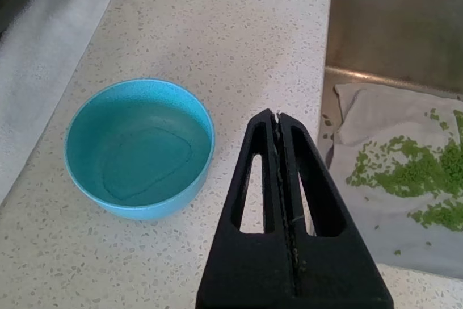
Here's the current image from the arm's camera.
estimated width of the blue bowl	0.112 m
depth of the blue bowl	0.320 m
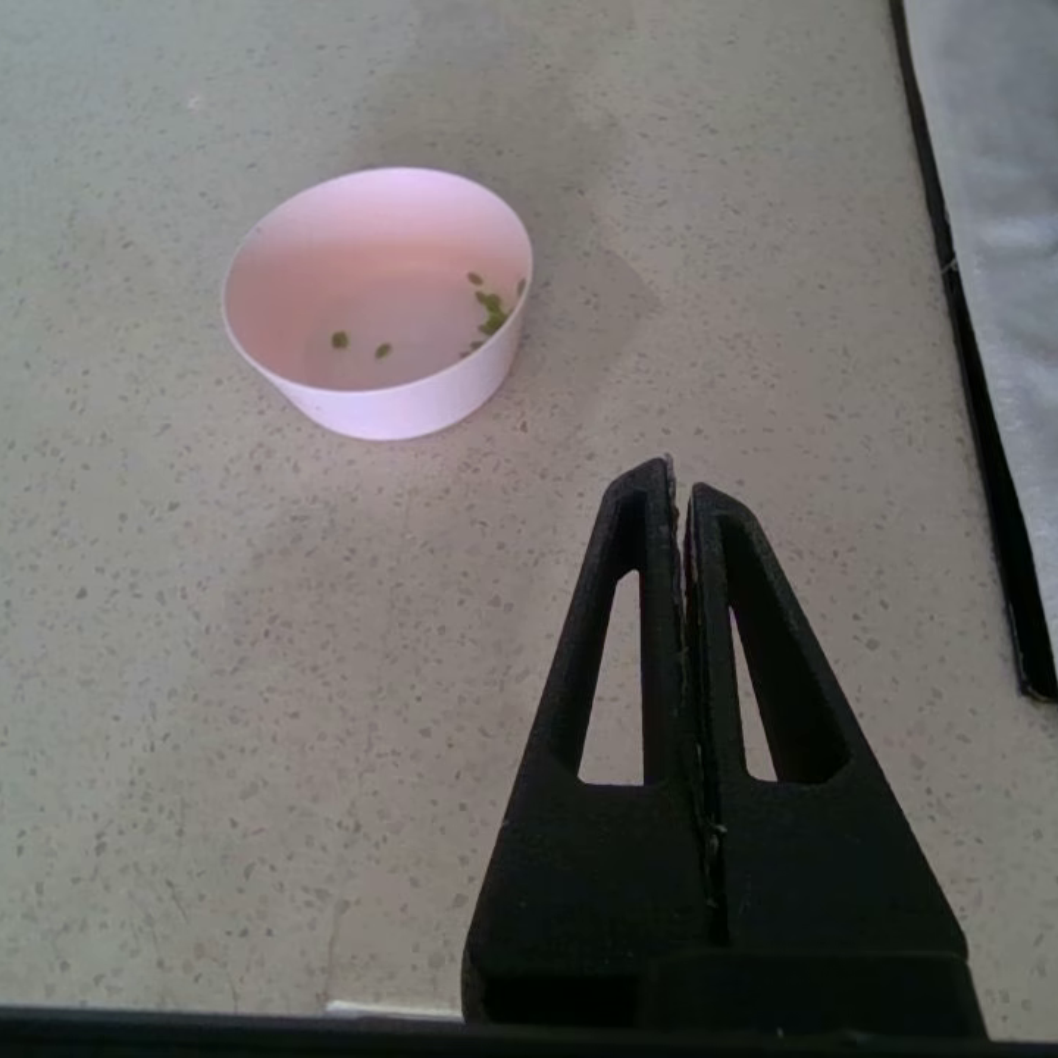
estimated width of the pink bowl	0.115 m
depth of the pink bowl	0.405 m
